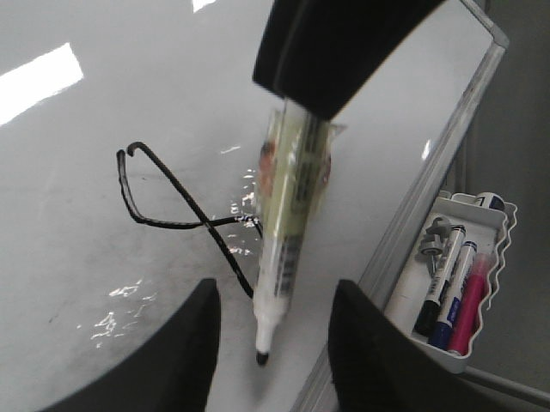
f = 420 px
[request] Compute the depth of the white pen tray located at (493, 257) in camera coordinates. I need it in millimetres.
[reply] Estimated at 450 mm.
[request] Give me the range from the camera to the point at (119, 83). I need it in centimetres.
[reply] Somewhere near 22.5 cm.
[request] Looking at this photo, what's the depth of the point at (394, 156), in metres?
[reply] Depth: 0.322 m.
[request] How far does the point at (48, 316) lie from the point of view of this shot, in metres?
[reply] 0.167 m, roughly.
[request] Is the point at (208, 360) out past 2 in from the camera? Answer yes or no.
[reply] Yes
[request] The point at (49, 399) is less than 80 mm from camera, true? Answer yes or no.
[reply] No
